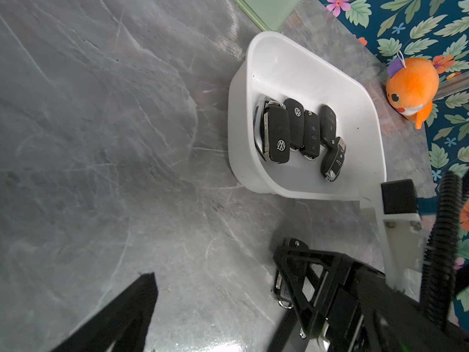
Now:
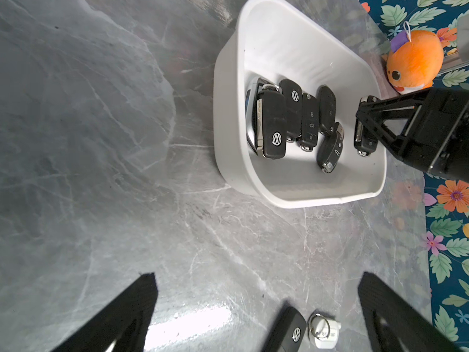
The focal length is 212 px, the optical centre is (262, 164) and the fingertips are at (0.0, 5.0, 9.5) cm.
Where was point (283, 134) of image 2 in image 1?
[287, 142]
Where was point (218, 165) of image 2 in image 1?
[231, 166]
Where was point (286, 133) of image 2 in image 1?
[290, 143]
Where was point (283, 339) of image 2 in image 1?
[290, 333]
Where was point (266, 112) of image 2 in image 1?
[271, 123]
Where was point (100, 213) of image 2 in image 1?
[137, 196]
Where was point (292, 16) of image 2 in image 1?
[293, 48]
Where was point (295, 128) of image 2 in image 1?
[298, 139]
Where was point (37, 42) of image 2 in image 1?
[104, 69]
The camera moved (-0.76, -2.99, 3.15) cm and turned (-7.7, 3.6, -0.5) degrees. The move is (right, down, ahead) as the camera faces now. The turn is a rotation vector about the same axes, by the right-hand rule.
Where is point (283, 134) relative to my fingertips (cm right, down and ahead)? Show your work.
In image 1: (287, 142)
Lens distortion: small
With the camera's turn undone = (287, 142) rotated by (7.7, -3.6, 0.5) degrees = (274, 113)
Parallax in y = 113 - 134 = -21 px
Pixels from centre = 113 - 164 = -51 px
Depth = (focal length * move down - pixels from centre * move ahead) / parallax = (212 * (-2.99) - (-51) * 3.15) / (-21) = (-633.88 - (-160.65)) / (-21) = -473.23 / (-21) = 22.5 cm
Right of the camera: about 2.2 cm
Down from the camera: about -3.0 cm
From the fingertips = (right, down, depth) - fingertips = (2.2, -3.0, 22.5) - (0.0, 5.0, 9.5) = (2.2, -8.0, 13.0) cm
Between the fingers? no
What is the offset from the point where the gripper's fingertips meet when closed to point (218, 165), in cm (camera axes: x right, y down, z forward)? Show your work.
In image 1: (231, 166)
Lens distortion: small
With the camera's turn undone = (231, 166) rotated by (7.7, -3.6, 0.5) degrees = (217, 137)
Parallax in y = 137 - 165 = -28 px
Pixels from centre = 137 - 164 = -27 px
Depth = (focal length * move down - pixels from centre * move ahead) / parallax = (212 * (-2.99) - (-27) * 3.15) / (-28) = (-633.88 - (-85.05)) / (-28) = -548.83 / (-28) = 19.6 cm
Right of the camera = (x - centre x) * depth / focal length = (218 - 262) * 19.6 / 212 = -4.1 cm
Down from the camera = (y - centre y) * depth / focal length = (165 - 164) * 19.6 / 212 = 0.1 cm
From the fingertips = (right, down, depth) - fingertips = (-4.1, 0.1, 19.6) - (0.0, 5.0, 9.5) = (-4.1, -4.9, 10.1) cm
Between the fingers? no
